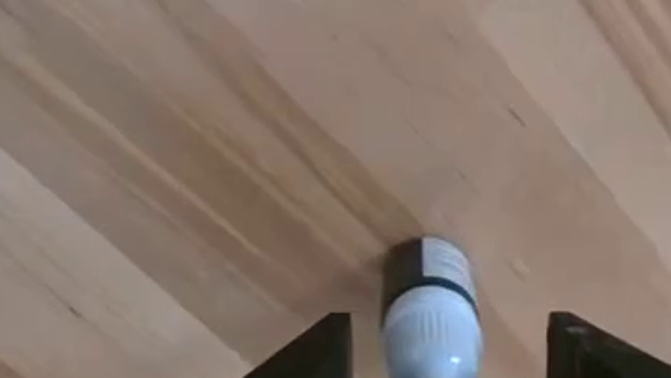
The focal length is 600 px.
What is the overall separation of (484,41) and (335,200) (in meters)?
0.045

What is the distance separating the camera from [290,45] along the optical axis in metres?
0.124

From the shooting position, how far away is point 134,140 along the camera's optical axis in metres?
0.134

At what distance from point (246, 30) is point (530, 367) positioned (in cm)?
10.0

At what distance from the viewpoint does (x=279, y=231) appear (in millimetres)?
137

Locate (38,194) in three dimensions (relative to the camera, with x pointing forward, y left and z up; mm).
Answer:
(139, 65, -2)

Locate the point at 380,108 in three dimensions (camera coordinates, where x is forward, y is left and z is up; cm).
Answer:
(12.6, -1.0, 1.6)

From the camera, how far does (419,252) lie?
12.6 centimetres

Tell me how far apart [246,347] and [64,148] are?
0.197 ft

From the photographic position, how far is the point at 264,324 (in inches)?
5.68

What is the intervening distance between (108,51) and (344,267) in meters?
0.066

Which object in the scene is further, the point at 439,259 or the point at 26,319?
the point at 26,319

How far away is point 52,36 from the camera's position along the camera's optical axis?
0.422ft

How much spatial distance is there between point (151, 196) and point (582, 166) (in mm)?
94

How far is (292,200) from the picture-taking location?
0.440 feet

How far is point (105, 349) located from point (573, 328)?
112 mm

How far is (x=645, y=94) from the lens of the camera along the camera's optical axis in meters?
0.120

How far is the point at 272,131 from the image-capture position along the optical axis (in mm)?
130

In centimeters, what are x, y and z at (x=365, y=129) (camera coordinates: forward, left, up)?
(12.8, -0.7, 1.2)
